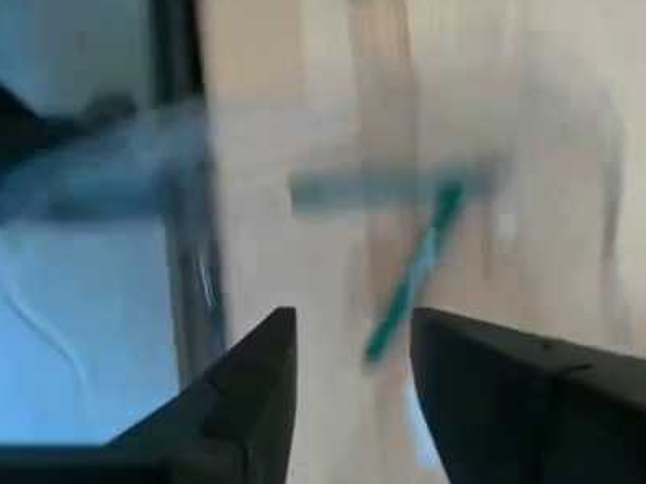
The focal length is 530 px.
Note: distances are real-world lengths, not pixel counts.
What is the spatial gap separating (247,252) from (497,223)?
0.368 feet

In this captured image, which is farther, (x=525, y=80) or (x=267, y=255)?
(x=267, y=255)

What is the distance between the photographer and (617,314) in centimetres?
20.9

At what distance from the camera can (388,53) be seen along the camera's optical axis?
0.740 ft

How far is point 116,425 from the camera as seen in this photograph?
0.276m

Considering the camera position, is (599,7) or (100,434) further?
(100,434)

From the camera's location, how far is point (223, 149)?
0.249 meters

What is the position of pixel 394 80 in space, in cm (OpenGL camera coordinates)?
(3.1, 6.9, -22.5)

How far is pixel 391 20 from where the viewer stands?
22.4cm

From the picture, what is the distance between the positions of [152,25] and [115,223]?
0.099 m

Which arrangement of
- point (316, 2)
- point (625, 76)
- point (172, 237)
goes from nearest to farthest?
point (625, 76) → point (316, 2) → point (172, 237)

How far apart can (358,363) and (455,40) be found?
0.145 metres

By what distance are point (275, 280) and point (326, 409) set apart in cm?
6.4

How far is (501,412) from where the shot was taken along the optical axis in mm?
70

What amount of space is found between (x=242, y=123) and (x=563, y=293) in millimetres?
157

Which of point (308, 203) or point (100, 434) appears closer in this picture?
point (308, 203)

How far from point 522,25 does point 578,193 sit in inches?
2.78

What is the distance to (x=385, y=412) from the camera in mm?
236

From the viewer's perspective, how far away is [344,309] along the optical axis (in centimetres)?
23.7

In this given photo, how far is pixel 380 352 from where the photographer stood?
0.769ft

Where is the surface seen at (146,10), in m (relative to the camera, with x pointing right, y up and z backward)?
(-0.085, 0.111, -0.251)

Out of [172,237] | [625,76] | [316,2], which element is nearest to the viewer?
[625,76]

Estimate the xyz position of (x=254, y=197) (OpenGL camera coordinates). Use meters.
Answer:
(-0.032, 0.021, -0.246)
